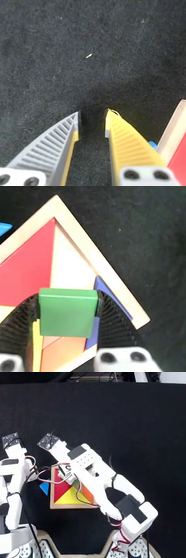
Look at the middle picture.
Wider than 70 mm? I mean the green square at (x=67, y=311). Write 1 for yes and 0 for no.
0
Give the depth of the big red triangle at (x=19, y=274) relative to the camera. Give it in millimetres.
Around 137 mm.
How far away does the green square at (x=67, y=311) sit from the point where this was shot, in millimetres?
123 mm from the camera.
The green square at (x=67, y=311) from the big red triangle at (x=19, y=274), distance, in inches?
roughly 1.8 in
